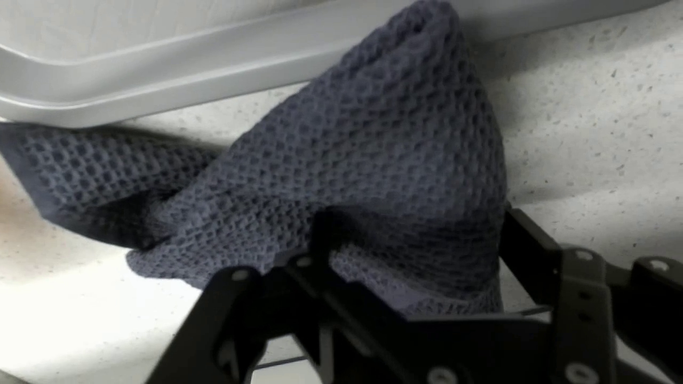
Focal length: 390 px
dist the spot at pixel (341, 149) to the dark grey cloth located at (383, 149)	1.4 centimetres
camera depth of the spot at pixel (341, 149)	13.1 centimetres
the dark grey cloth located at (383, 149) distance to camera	12.9 centimetres
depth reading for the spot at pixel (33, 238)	22.2 centimetres
